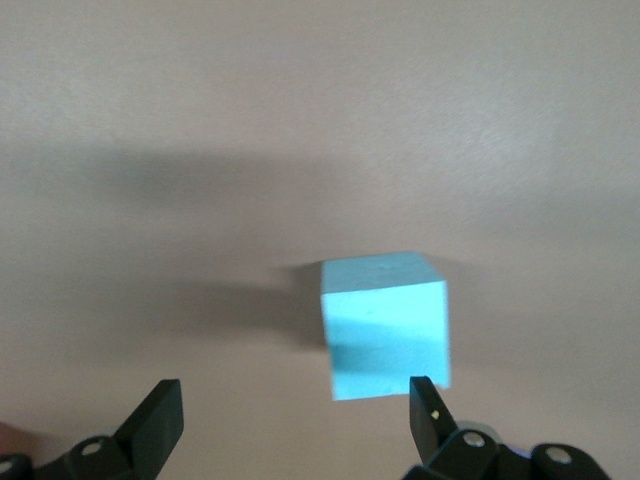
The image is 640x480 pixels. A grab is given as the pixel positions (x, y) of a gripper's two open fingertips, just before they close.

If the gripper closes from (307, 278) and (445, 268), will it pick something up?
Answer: Yes

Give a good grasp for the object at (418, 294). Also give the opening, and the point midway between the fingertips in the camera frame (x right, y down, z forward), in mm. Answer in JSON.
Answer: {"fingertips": [[309, 324], [450, 310]], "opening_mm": 83, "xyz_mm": [34, 45, 228]}

